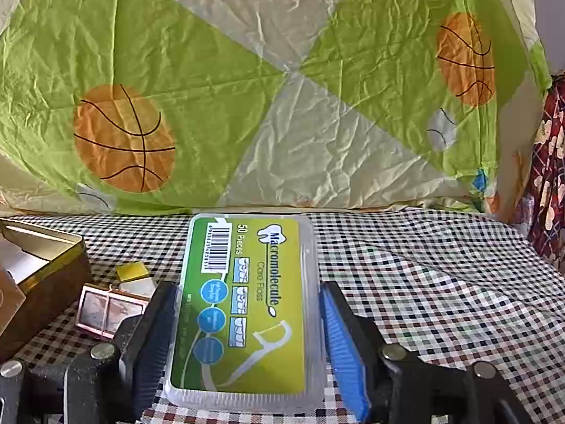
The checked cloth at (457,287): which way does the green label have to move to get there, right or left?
right

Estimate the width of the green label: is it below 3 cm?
No

